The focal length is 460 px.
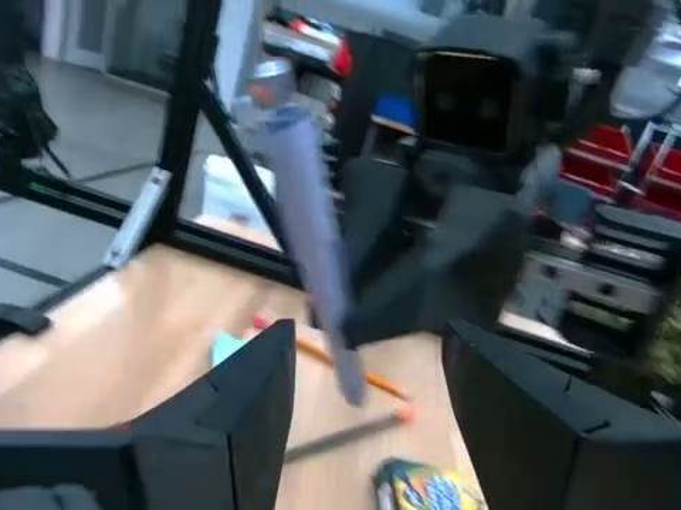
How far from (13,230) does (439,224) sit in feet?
8.469

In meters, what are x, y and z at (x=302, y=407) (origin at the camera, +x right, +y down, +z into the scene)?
(-0.036, 0.143, 0.431)

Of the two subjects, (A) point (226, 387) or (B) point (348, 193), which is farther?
(B) point (348, 193)

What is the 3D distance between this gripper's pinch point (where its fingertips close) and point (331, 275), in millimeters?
37

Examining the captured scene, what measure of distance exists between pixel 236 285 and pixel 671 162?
4.601 m

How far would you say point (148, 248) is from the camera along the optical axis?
2.089 ft

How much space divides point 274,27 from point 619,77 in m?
2.595

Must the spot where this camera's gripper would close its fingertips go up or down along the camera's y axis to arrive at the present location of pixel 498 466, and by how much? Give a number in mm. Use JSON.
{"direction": "down", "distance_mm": 18}

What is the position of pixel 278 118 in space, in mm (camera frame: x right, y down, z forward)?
(-17, -37, 124)

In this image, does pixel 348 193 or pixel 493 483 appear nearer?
pixel 493 483

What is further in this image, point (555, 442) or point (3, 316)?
point (3, 316)

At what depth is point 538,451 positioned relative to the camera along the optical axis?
6.8cm

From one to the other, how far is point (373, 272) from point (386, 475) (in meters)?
0.241

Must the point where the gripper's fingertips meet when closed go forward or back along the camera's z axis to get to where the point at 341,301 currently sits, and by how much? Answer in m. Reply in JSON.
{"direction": "forward", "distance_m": 0.039}

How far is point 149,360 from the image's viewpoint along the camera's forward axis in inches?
16.60

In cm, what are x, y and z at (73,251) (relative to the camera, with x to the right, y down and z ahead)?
(-129.8, -1.7, 217.5)

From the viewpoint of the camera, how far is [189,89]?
0.585 meters

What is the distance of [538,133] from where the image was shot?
0.666ft

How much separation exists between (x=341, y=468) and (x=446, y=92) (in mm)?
305

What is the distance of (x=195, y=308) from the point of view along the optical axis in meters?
0.530

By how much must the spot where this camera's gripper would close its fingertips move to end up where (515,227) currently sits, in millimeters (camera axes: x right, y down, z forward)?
(57, -29, 61)

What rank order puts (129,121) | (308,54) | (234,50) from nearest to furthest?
1. (308,54)
2. (234,50)
3. (129,121)

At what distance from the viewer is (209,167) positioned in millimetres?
2243

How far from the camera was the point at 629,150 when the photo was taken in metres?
4.087

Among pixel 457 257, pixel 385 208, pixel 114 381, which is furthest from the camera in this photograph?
pixel 114 381

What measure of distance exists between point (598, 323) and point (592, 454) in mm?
150

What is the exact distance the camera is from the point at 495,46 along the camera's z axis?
182mm
